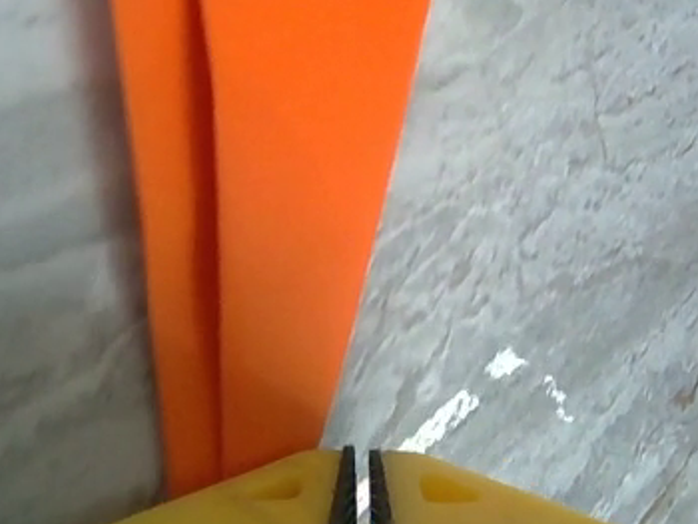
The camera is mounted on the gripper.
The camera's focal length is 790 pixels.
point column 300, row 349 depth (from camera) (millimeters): 89
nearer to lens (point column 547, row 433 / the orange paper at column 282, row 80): orange paper at column 282, row 80
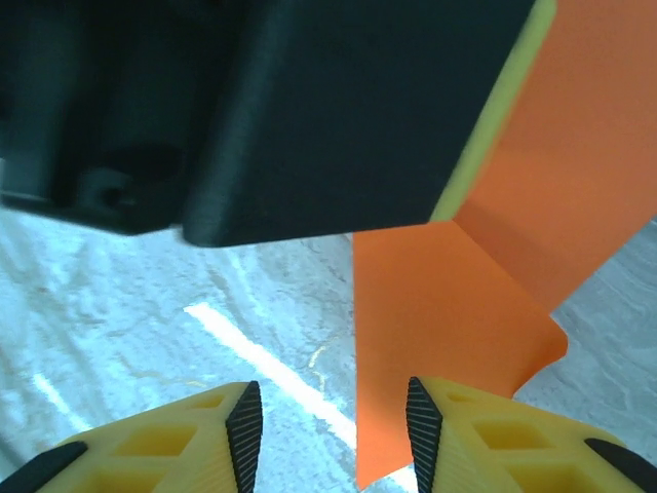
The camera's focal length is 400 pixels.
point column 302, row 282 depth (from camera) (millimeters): 162
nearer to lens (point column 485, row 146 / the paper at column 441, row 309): point column 485, row 146
